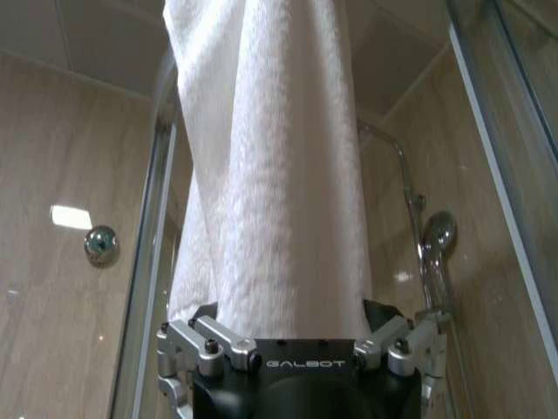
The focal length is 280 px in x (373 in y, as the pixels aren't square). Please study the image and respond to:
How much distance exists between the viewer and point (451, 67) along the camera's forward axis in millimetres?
892

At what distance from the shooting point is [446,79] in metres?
0.908

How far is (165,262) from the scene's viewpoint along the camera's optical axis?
0.500 metres

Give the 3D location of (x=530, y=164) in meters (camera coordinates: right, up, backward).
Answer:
(0.287, 0.040, -0.322)

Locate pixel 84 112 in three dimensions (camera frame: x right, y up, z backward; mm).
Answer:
(-668, 254, -977)

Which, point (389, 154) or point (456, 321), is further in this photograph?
point (389, 154)

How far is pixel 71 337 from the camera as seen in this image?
766 millimetres

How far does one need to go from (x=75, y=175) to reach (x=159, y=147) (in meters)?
0.481

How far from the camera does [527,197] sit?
0.311 metres

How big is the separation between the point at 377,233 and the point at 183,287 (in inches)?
36.76

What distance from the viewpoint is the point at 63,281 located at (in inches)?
31.55

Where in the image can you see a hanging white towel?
(271, 167)

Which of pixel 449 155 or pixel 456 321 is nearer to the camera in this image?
pixel 456 321

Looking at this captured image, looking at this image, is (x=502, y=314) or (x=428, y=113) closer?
(x=502, y=314)

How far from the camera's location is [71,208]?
0.871 m

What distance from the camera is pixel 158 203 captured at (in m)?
0.548

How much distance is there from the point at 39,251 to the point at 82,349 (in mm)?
246

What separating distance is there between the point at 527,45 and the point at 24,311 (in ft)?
3.725
